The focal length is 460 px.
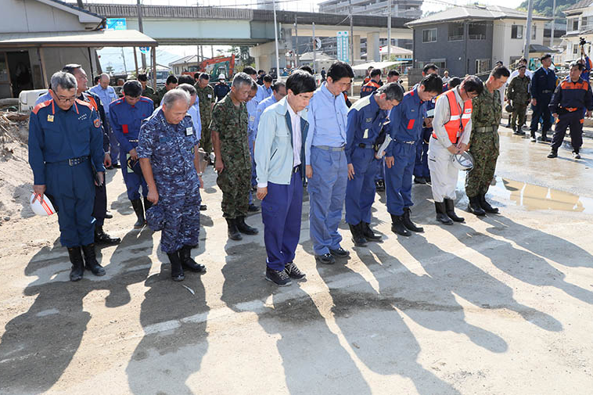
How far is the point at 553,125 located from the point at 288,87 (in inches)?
528

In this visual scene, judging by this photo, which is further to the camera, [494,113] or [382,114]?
[494,113]

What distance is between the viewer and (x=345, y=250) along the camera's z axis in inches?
198

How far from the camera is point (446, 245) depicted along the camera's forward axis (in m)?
5.26

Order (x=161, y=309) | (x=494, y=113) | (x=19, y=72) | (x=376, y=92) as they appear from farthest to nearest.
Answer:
(x=19, y=72)
(x=494, y=113)
(x=376, y=92)
(x=161, y=309)

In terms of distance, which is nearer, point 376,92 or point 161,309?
point 161,309

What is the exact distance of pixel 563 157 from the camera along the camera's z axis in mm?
9523

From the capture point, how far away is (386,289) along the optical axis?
4194 millimetres

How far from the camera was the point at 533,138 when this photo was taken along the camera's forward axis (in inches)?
459

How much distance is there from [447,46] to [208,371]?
38.9 m

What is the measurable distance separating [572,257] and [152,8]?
3534cm

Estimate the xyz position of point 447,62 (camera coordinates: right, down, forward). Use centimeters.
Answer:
(1235, -1105, 3766)

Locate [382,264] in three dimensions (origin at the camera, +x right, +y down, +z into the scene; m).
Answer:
(0.90, 0.70, 4.78)

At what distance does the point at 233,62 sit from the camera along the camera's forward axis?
1242 inches

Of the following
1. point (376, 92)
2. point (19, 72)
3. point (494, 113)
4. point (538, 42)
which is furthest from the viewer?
point (538, 42)

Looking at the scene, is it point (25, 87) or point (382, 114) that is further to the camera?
point (25, 87)

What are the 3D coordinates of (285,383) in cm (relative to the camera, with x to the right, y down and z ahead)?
(-7, 116, 288)

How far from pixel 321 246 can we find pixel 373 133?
4.52 feet

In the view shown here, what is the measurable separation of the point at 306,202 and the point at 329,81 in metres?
2.92

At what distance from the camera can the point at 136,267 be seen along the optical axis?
4.83 metres

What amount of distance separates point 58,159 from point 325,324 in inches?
112

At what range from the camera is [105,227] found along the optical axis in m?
6.20

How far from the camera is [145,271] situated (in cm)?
470
